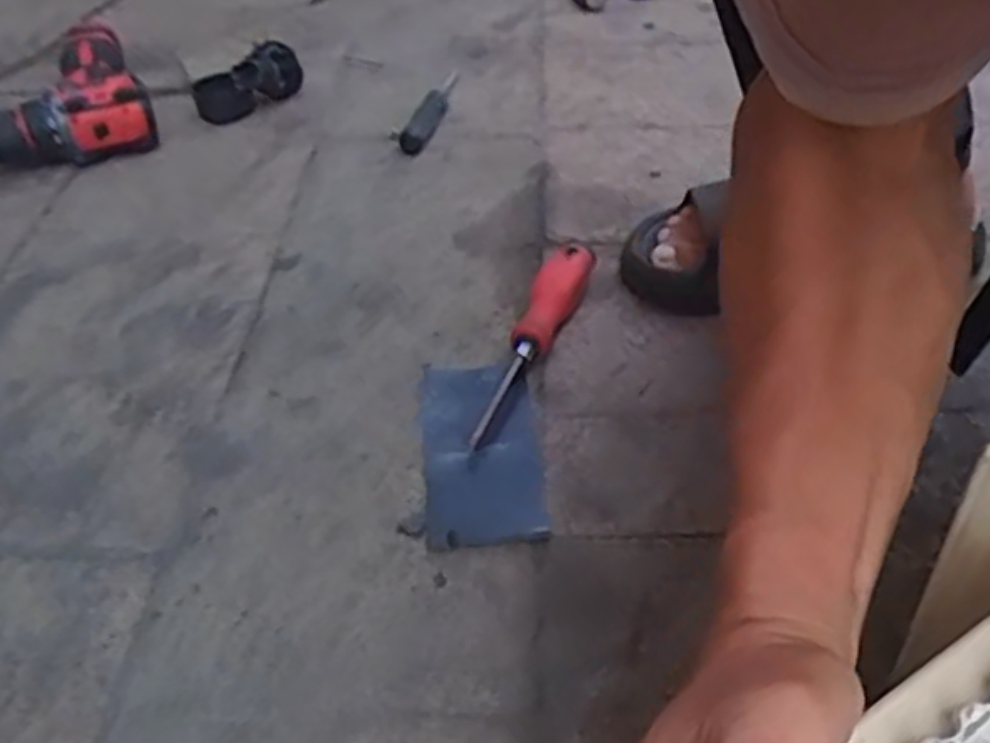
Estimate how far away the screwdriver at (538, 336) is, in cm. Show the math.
Opposite edges: (565, 244), (478, 451)
Actual size across the line of sight ≈ 15.1 cm
Size in pixels = sqrt((565 - 478)^2 + (451 - 244)^2) = 225 px
Focal length ≈ 970 px
Depth = focal length * actual size / size in pixels = 970 * 15.1 / 225 = 65.1 cm
